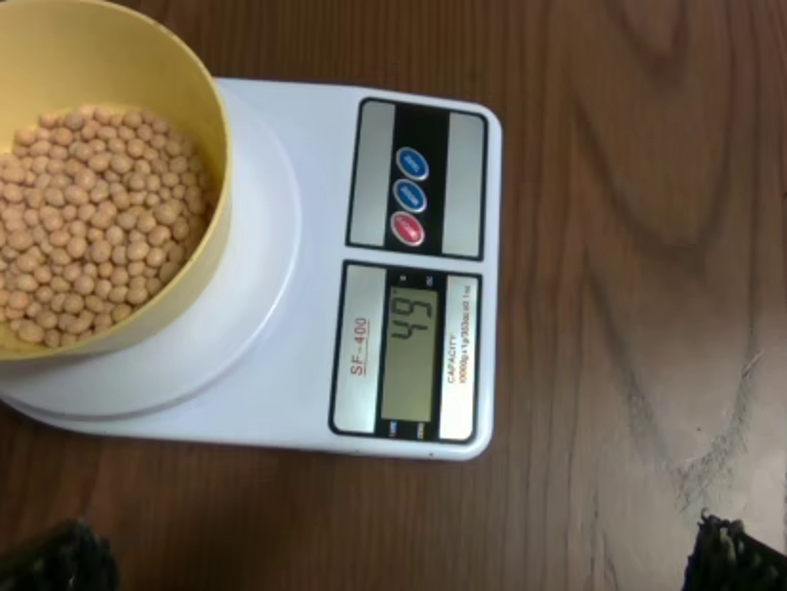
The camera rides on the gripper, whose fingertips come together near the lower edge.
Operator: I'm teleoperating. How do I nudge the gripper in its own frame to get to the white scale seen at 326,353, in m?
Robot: In the end effector's own frame, reaching the white scale seen at 326,353 takes a move of 0.029 meters to the left, 0.035 meters down and 0.138 meters forward.
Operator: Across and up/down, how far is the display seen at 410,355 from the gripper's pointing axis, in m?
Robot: In gripper coordinates, pointing the fingers straight at the display seen at 410,355 calls for a shift of 0.003 meters to the right and 0.037 meters down.
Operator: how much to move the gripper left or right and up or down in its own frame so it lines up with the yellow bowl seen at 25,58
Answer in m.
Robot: Aligning the claw with the yellow bowl seen at 25,58 in the gripper's own frame takes 0.129 meters to the left and 0.067 meters up.
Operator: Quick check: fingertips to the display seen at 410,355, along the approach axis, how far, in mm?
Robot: The approach depth from the fingertips to the display seen at 410,355 is about 142 millimeters.
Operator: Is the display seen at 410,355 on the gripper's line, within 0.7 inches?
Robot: Nope
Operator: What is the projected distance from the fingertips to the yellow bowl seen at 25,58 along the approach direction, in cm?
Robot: The approach depth from the fingertips to the yellow bowl seen at 25,58 is about 16.1 centimeters.
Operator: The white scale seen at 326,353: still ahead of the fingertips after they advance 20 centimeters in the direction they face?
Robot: Nope
